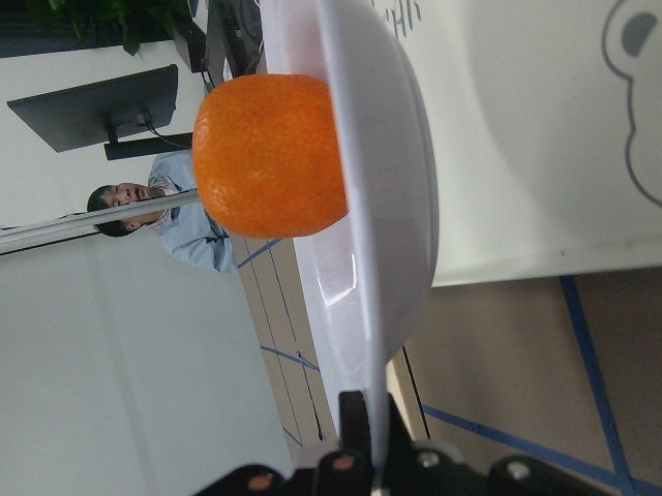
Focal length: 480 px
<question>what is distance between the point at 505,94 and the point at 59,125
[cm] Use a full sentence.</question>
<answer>The real-world distance between the point at 505,94 and the point at 59,125 is approximately 105.9 cm.</answer>
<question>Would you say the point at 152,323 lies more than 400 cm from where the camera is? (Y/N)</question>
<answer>N</answer>
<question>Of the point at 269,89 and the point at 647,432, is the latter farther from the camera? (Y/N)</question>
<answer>Y</answer>
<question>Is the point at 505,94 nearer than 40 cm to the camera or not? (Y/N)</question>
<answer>Y</answer>
